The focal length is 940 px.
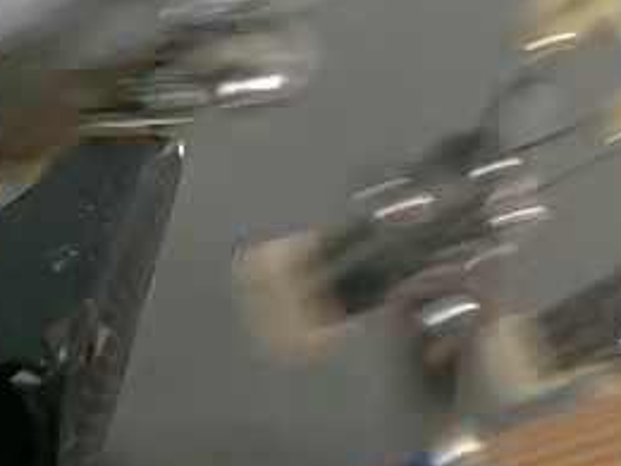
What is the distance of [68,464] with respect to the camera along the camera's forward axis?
0.234ft

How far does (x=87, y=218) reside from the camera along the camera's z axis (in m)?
0.08

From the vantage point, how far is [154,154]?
9.5cm

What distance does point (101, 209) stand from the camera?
3.24 inches

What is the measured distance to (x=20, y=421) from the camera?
6.8 centimetres

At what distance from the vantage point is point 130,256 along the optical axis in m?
0.08
